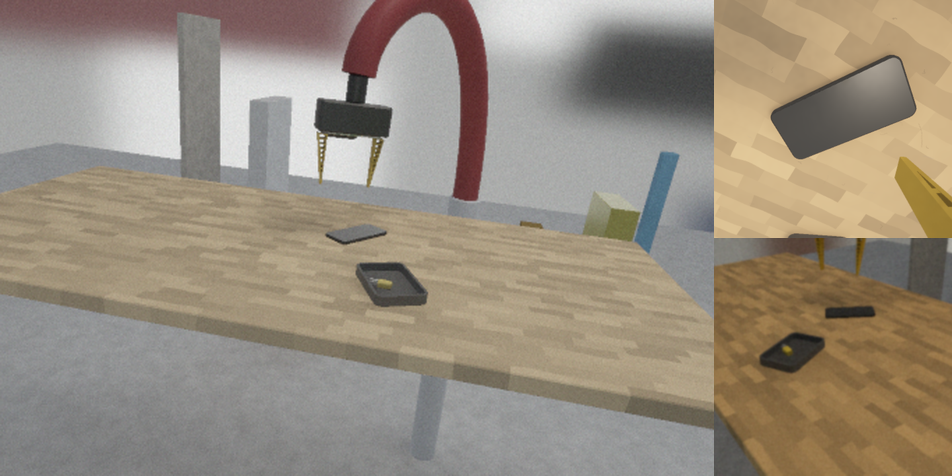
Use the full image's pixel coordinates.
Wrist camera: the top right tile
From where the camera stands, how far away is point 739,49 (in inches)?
7.35

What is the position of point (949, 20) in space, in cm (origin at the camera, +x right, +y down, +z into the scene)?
(9.9, -8.6, 19.7)

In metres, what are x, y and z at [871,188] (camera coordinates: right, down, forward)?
(0.048, 0.088, 0.272)

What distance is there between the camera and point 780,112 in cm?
20.9

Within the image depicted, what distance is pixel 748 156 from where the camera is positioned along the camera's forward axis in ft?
0.780

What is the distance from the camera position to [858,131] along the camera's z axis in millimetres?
226

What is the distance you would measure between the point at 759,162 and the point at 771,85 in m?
0.103

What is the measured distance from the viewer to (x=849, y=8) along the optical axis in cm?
18.3

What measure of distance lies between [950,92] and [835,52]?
0.123m

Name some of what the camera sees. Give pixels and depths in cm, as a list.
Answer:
- phone (846, 108): 21.4 cm

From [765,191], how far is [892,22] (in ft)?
0.795

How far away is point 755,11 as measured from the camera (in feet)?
0.574

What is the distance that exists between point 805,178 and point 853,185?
0.062 meters

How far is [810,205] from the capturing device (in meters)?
0.278

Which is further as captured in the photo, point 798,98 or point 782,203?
point 782,203

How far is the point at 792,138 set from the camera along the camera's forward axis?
8.78 inches
